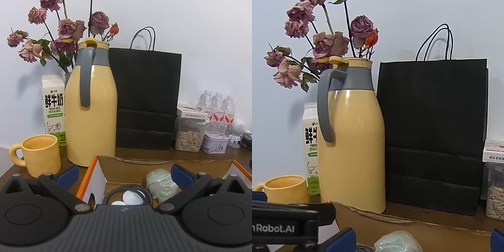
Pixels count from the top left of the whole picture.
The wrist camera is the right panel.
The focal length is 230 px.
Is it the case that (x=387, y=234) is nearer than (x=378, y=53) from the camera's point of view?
Yes

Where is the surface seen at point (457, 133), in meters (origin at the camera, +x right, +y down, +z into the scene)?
(0.158, 0.012, 0.445)

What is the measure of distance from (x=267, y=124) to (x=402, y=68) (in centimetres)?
70.2

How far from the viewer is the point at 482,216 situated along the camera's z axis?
1.363ft

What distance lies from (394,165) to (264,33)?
92.0 centimetres

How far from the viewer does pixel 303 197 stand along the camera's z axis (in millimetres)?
432

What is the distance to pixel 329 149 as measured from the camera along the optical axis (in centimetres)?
41.5

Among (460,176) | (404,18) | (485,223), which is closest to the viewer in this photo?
(485,223)

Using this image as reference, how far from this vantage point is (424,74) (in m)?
0.491

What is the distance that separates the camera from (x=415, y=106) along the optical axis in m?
0.501

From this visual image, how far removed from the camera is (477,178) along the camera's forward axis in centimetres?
42.1

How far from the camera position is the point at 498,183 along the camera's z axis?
1.294ft

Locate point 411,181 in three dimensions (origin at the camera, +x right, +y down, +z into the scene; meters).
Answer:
(0.075, 0.123, 0.497)

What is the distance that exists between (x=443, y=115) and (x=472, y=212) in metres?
0.214

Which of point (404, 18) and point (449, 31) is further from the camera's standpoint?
point (404, 18)

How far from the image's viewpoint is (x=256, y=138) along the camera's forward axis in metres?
1.002

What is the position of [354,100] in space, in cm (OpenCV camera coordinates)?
(-4.4, -4.8, 42.1)

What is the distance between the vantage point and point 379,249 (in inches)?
10.21

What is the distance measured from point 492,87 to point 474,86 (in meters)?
0.124

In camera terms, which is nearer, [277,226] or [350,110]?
[277,226]

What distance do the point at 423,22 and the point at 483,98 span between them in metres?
0.306

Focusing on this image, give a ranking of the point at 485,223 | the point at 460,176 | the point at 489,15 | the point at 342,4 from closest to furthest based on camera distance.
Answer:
1. the point at 485,223
2. the point at 460,176
3. the point at 489,15
4. the point at 342,4

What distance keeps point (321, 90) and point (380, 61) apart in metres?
0.320
